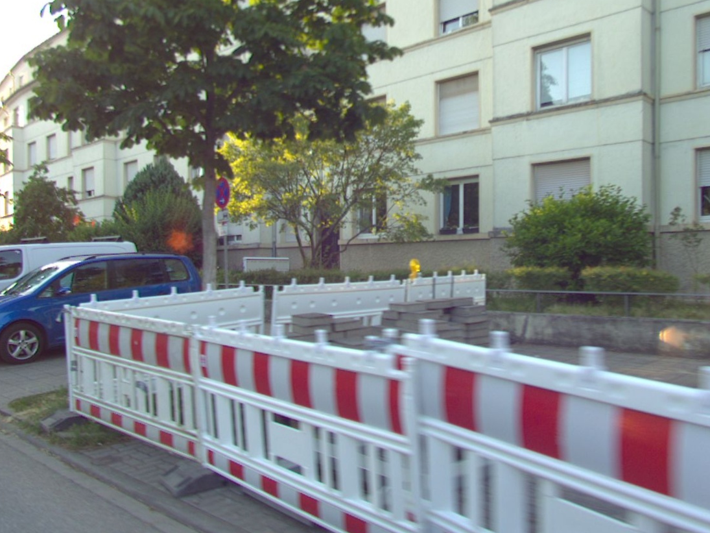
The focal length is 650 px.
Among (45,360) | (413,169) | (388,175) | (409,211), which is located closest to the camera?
(45,360)

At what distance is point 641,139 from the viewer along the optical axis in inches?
589

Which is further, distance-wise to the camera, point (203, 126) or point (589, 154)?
point (589, 154)

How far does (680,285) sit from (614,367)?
204 cm

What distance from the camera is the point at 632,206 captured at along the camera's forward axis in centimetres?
1382

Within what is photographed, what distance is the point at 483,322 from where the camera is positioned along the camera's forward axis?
280 inches

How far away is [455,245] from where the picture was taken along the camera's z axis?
19514 mm

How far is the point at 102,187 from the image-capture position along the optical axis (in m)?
35.3

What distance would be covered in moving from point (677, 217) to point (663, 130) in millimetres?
3931

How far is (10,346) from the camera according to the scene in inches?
389

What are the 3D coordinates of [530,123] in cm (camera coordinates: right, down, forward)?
(460, -364, 1691)

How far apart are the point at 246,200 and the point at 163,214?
318 inches

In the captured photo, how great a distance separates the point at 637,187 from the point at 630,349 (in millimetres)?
7248

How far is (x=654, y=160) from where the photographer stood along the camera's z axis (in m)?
15.4

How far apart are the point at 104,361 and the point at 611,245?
9.50m

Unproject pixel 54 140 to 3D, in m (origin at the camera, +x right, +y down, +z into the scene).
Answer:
(-19.51, -7.97, 42.16)

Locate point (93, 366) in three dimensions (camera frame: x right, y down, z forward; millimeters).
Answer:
(-3687, 1369, 9158)

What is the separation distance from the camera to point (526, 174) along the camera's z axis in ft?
55.8

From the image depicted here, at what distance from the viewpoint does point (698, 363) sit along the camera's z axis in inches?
306

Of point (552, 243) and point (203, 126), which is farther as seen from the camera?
point (552, 243)

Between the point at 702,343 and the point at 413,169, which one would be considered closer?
the point at 702,343

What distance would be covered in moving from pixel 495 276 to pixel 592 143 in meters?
6.74

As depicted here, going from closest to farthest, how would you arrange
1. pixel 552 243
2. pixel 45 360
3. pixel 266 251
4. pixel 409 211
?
1. pixel 45 360
2. pixel 552 243
3. pixel 409 211
4. pixel 266 251
